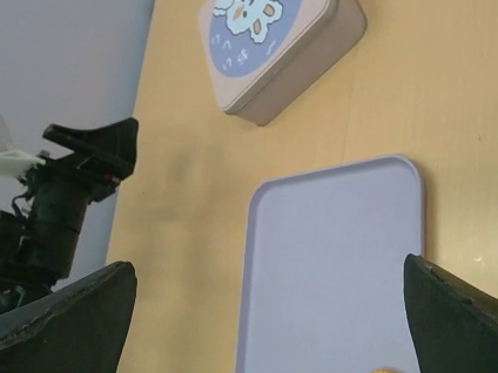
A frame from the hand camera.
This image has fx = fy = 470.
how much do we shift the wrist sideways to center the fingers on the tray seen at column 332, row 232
Looks like 0.05 meters right.
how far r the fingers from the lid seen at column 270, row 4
Something like 0.42 meters.
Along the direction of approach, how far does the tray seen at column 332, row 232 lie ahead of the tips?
It's 0.19 meters.
